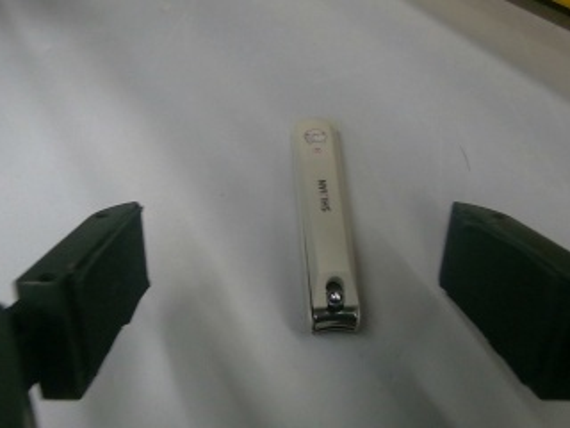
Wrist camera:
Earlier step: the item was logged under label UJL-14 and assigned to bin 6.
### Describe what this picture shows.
A pale nail clipper lies on a plain white surface, with the dark jaws of a gripper on either side of it.

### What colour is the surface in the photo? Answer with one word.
White

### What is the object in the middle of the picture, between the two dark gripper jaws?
It is a nail clipper.

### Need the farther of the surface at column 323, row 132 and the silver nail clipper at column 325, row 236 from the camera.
The surface at column 323, row 132

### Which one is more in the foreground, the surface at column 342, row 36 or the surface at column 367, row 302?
The surface at column 367, row 302

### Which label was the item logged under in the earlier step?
The item was logged under label UJL-14.

